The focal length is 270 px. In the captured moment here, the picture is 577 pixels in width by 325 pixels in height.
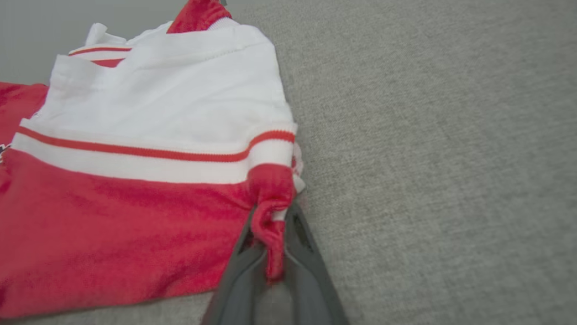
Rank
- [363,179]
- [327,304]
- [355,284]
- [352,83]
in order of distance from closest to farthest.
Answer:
[327,304]
[355,284]
[363,179]
[352,83]

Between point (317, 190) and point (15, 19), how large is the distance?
0.689 m

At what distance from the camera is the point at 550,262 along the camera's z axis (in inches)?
3.01

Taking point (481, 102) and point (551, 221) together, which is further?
point (481, 102)

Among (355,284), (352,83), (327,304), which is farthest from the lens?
(352,83)

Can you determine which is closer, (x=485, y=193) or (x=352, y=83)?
(x=485, y=193)

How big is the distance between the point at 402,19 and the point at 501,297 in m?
0.150

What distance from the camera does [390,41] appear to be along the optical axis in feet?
0.496

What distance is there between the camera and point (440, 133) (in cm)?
10.8

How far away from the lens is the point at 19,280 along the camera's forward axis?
9.3cm

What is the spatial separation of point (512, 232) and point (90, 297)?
0.138 m

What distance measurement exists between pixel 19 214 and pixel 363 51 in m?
0.187

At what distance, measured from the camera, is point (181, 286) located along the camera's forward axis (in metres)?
0.088

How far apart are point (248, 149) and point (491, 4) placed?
163mm

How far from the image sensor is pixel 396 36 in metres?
0.153

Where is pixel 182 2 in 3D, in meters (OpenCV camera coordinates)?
(-0.201, -0.302, 0.496)

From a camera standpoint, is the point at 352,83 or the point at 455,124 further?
the point at 352,83

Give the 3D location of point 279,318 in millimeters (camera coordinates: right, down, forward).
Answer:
(-3, 45, 78)

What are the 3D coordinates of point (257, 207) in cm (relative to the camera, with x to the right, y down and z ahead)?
(-1.0, 1.5, 8.9)

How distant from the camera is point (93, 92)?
0.151 meters

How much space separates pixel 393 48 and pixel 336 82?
0.038 metres

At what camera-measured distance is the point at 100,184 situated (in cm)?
11.1

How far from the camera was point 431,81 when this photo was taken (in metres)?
0.125
